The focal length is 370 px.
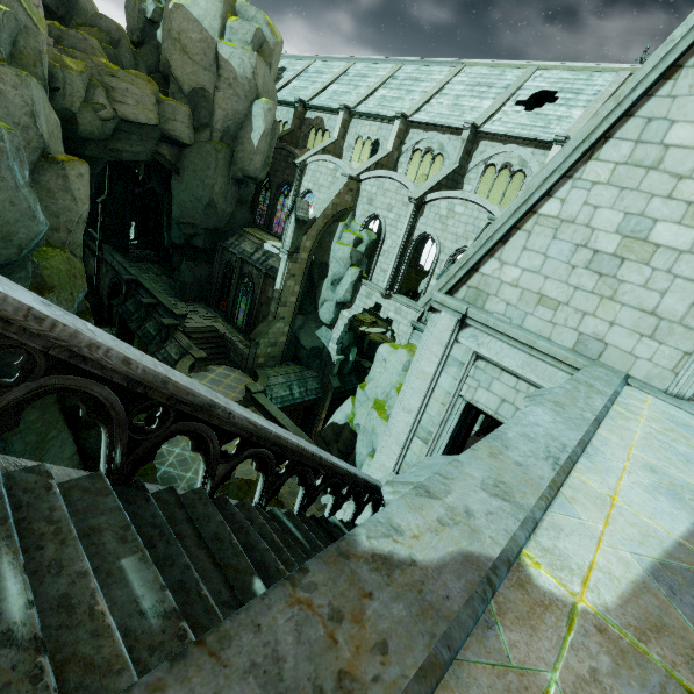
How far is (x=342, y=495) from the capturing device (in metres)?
6.82

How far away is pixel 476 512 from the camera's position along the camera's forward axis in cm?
189

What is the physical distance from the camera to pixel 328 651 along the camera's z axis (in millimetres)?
1139

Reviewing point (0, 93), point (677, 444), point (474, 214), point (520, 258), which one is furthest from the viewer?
point (474, 214)

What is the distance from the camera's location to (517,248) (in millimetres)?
6841

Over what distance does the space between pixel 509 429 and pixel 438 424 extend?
533 centimetres

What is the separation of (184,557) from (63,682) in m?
1.12

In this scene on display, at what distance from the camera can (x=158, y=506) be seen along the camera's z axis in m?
3.44

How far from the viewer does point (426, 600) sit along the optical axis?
1376mm

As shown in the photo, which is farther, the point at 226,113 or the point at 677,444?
the point at 226,113

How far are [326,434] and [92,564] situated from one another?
20.3m

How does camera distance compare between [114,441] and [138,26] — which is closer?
[114,441]

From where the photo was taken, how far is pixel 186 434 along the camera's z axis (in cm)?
355

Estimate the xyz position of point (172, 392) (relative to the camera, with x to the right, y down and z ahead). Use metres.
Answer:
(-1.40, 0.36, 3.05)

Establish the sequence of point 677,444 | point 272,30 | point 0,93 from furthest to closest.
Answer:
point 272,30 > point 0,93 > point 677,444

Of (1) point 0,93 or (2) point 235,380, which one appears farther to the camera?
(2) point 235,380

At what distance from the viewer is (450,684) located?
4.04 ft

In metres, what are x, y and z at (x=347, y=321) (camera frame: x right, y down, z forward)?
(0.04, -1.95, 28.10)

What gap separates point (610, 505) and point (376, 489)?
543 cm

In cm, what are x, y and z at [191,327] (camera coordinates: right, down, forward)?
(-1202, -155, 2912)

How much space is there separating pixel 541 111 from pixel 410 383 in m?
23.9

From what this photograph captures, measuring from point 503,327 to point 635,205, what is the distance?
2.70m

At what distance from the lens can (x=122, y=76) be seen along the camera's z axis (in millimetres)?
22987
